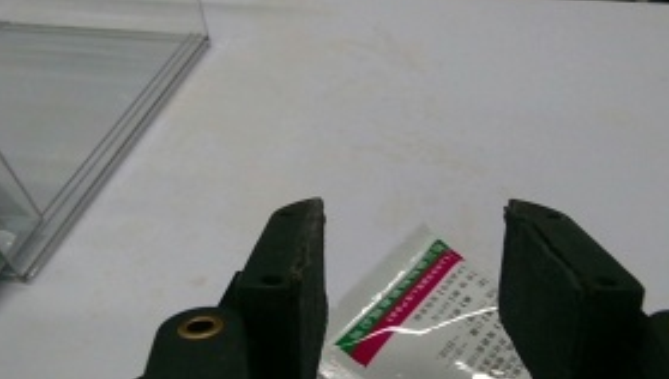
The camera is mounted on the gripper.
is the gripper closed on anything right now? No, the jaws are open and not gripping anything.
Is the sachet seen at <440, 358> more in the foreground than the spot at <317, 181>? Yes.
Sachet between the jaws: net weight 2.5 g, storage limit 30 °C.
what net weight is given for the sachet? The sachet's net weight is given as 2.5 g.
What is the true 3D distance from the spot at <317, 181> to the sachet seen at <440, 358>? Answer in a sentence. The spot at <317, 181> and the sachet seen at <440, 358> are 9.9 centimetres apart.
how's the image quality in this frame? It's a bit soft and grainy, with dull, uneven lighting.
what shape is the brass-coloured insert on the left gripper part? a round ring
